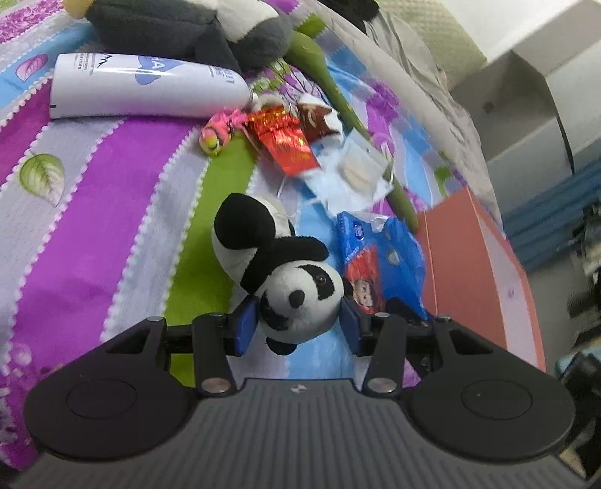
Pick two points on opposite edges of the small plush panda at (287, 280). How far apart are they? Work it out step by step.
True span ~ 8.6 cm
Endpoints: (234, 193), (320, 334)
Span in pixels = sqrt((320 - 234)**2 + (334 - 193)**2) = 165 px
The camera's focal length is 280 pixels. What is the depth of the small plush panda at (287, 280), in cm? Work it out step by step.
Depth = focal length * true span / span in pixels = 280 * 8.6 / 165 = 14.6 cm
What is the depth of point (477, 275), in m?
0.298
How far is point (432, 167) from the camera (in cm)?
64.9
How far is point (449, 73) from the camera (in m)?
1.563
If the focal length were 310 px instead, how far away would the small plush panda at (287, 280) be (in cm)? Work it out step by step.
Depth = focal length * true span / span in pixels = 310 * 8.6 / 165 = 16.2 cm
